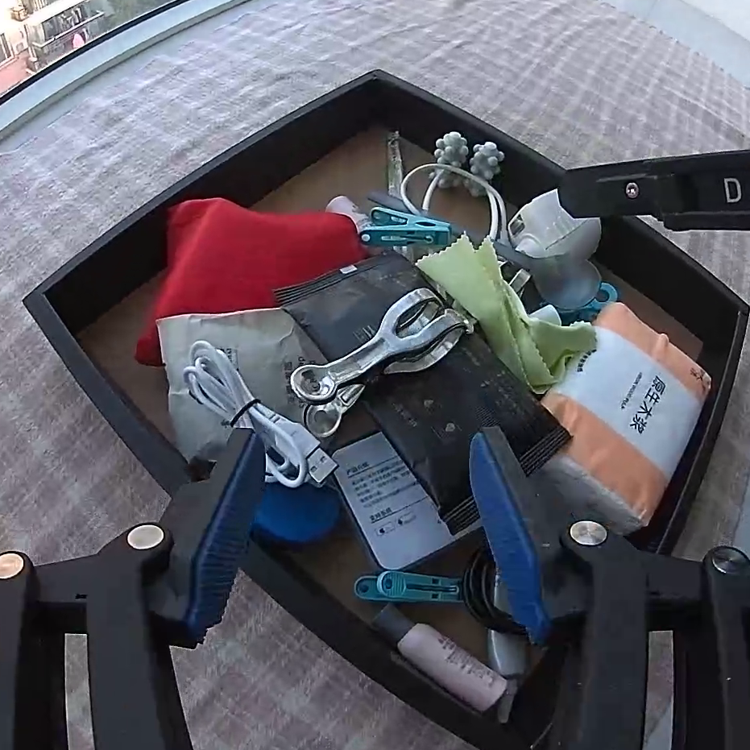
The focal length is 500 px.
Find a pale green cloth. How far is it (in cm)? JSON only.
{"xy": [536, 349], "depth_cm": 23.9}
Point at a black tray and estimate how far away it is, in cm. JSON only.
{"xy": [125, 258], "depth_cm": 27.4}
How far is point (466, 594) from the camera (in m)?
0.201
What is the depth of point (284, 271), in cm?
26.1
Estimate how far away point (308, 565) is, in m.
0.216
